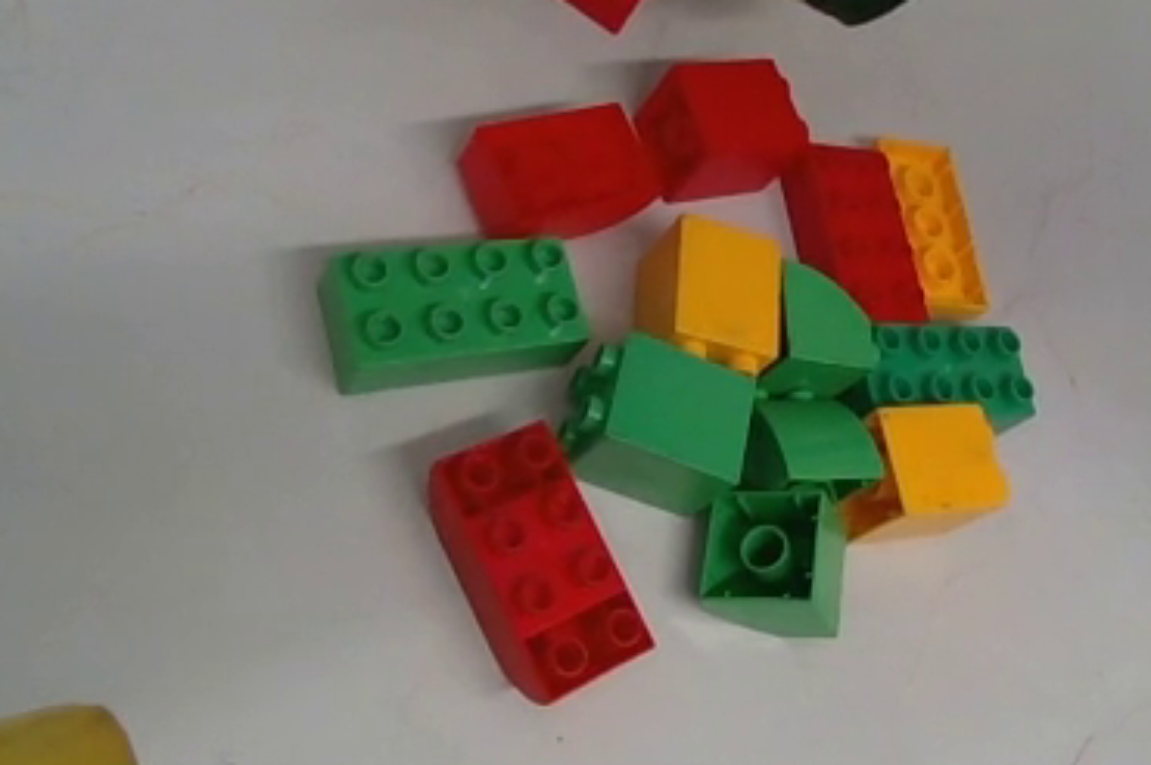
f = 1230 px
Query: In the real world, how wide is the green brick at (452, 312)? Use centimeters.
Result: 3.4 cm
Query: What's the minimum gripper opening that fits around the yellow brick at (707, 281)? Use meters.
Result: 0.043 m
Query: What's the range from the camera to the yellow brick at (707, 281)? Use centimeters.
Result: 33.5 cm
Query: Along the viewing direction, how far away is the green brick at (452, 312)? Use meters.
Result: 0.306 m
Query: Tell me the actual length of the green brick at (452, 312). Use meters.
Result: 0.064 m
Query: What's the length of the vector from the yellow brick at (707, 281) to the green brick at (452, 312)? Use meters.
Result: 0.070 m
